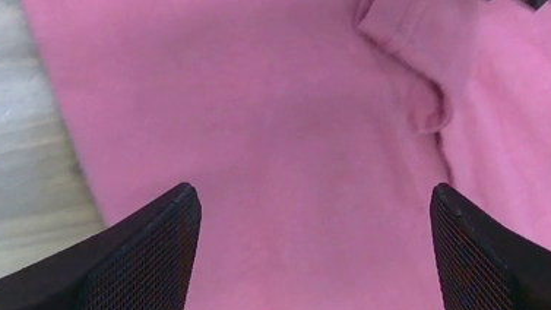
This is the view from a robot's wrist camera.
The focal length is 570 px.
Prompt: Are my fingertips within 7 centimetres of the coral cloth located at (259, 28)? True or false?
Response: False

